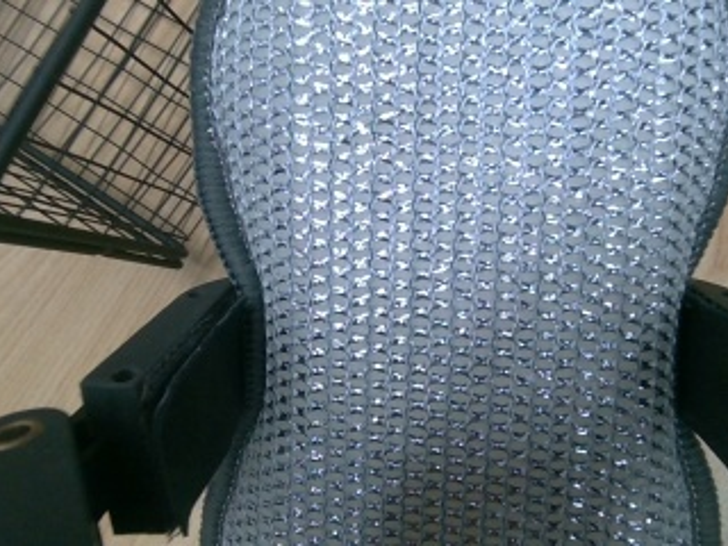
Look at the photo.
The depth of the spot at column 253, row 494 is 8.6 cm.
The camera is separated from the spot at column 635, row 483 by 7.8 cm.
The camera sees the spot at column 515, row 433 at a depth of 7.8 cm.
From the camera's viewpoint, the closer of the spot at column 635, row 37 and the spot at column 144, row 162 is the spot at column 635, row 37.
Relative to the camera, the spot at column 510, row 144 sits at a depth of 7.2 cm.
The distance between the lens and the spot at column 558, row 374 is 7.6 cm.
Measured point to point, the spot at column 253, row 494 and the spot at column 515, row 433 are 4.6 cm apart.
